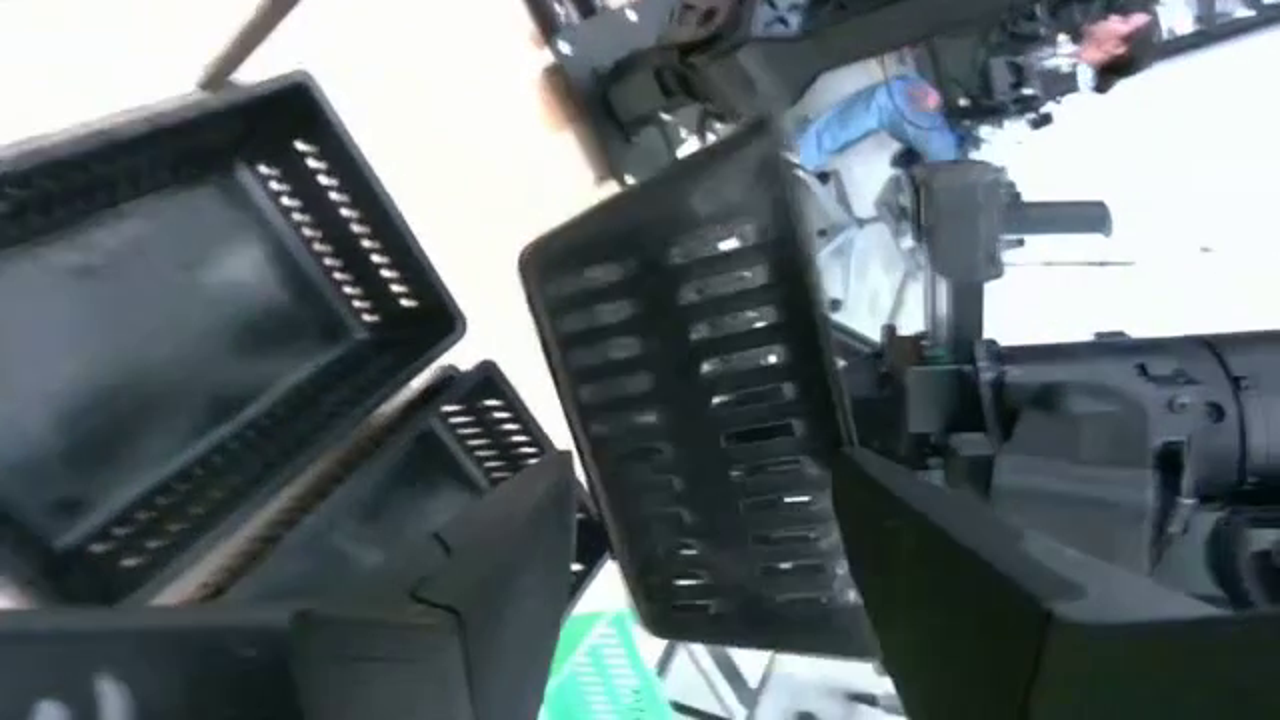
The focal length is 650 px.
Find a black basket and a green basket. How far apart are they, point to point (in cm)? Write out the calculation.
Black basket: at (229, 309), depth ≈ 25.7 cm
Green basket: at (603, 689), depth ≈ 37.8 cm
Gap in the image plane ≈ 25.5 cm
Depth gap = 37.8 - 25.7 = 12.1 cm
Straight-line distance = sqrt(gap in the image plane^2 + depth gap^2) = sqrt(25.5^2 + 12.1^2) = 28.2 cm
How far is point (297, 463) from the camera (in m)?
0.215
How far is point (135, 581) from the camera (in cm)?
18.1
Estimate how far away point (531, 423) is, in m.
0.282
